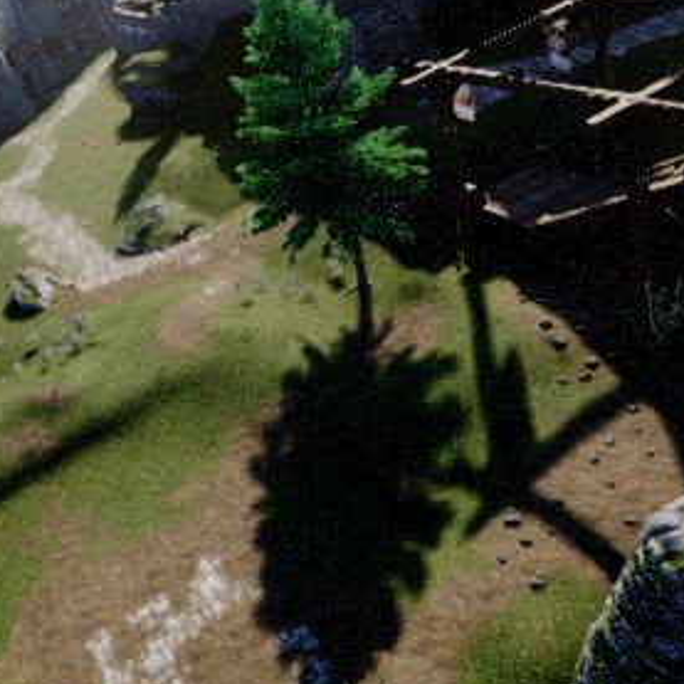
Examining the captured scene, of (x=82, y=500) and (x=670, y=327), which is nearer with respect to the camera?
(x=670, y=327)

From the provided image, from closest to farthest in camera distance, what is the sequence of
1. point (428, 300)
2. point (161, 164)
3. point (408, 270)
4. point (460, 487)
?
point (460, 487), point (428, 300), point (408, 270), point (161, 164)

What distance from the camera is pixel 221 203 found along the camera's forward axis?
36.3 m

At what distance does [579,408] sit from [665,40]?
2057 centimetres

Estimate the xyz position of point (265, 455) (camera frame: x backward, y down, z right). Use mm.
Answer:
(-22290, 3059, -2282)

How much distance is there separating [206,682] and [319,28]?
16.1 m

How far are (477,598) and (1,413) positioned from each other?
1571 cm

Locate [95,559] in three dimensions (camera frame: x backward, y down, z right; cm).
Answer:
(-2052, 566, -658)

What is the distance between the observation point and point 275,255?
30.7m

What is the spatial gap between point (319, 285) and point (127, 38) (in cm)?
4121

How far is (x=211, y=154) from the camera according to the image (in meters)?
40.0

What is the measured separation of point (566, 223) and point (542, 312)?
2.53 meters

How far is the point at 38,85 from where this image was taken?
62787 millimetres

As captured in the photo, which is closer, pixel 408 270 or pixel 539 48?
pixel 408 270

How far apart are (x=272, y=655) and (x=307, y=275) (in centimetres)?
1455

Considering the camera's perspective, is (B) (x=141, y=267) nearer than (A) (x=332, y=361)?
No

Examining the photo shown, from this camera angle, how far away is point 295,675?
1665 cm

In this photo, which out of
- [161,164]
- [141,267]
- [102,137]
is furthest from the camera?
[102,137]

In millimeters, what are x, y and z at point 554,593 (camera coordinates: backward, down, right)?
(-16886, 4706, 3814)

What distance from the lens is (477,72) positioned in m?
20.8

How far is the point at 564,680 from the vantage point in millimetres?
15815

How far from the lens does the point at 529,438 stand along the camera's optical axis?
20.3 meters

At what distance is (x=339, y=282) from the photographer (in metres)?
27.7
